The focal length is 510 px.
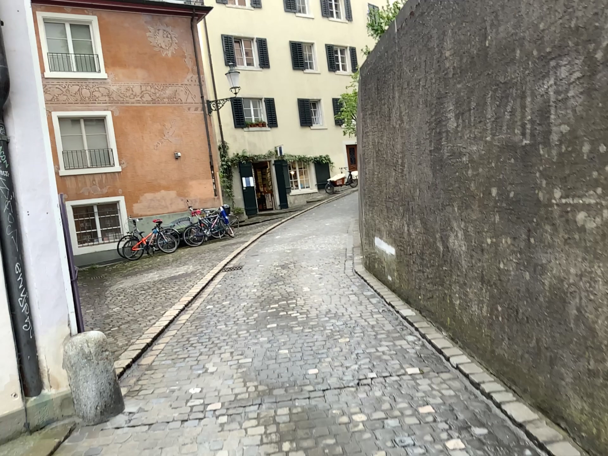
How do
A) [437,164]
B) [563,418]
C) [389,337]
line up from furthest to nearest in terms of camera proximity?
[389,337] > [437,164] > [563,418]

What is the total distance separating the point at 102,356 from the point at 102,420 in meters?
0.40

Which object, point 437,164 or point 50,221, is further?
point 437,164

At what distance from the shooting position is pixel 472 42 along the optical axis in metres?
3.46

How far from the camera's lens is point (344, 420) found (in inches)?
120

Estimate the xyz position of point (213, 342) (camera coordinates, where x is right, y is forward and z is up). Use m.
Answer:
(-0.81, 4.85, -1.09)

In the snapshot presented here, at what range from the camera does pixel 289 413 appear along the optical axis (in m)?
3.22

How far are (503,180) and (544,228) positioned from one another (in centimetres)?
52

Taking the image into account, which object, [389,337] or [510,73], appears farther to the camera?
[389,337]

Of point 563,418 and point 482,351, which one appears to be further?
point 482,351

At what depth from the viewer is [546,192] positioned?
8.66 feet

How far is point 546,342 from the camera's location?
2680mm

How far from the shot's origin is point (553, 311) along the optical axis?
260cm

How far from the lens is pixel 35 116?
3180 mm

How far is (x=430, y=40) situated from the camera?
4.27 metres

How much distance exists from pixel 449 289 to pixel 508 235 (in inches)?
42.2

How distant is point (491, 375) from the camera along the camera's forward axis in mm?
3312

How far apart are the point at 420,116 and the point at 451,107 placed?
69 centimetres

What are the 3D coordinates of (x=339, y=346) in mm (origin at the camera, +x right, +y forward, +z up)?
(357, 4430, -1038)

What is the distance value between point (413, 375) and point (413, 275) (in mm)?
1443

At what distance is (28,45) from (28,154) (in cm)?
70

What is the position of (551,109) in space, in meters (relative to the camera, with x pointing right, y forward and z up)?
(1.28, 2.58, 0.61)

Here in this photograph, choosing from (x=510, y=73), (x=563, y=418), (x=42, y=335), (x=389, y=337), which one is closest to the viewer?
(x=563, y=418)
